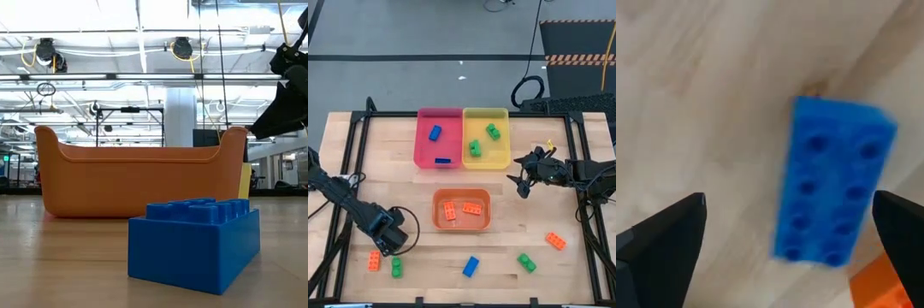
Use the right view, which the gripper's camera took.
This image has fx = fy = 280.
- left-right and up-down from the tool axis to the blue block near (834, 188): Right: 1.5 cm / up: 1.2 cm.
